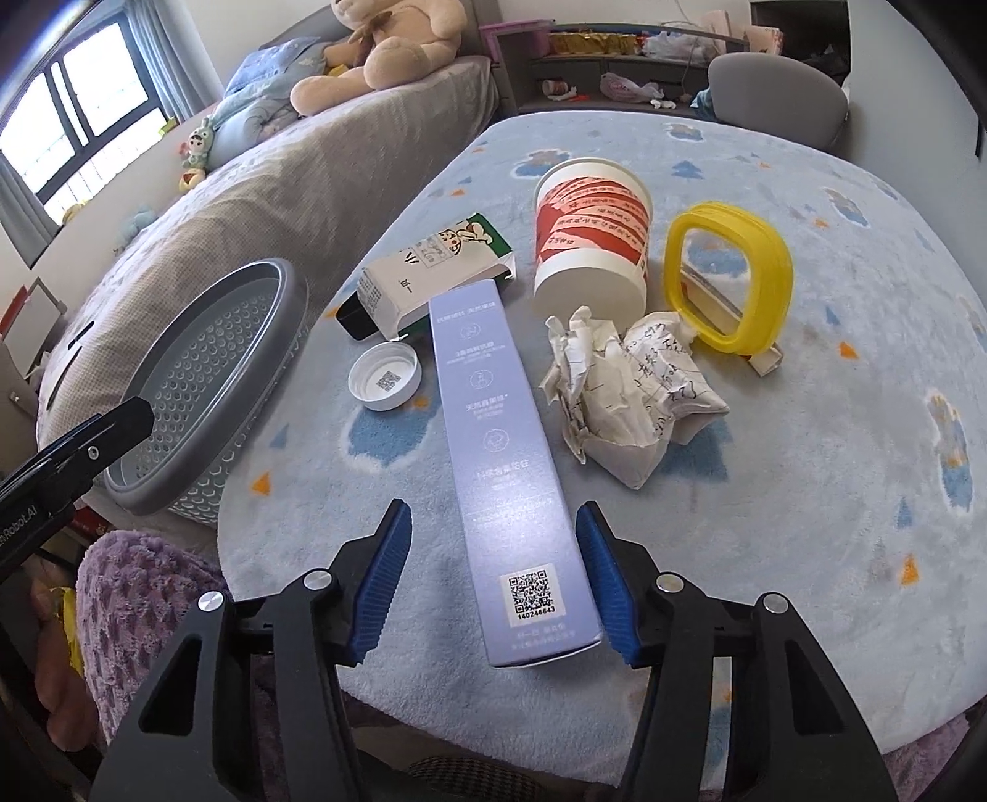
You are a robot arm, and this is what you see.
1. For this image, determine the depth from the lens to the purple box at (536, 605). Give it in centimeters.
Roughly 9.0 centimeters from the viewpoint.
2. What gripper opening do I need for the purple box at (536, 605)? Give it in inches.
1.2 inches
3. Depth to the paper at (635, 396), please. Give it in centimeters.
Close to 12.5 centimeters.
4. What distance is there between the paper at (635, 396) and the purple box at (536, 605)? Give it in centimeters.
approx 7.6 centimeters
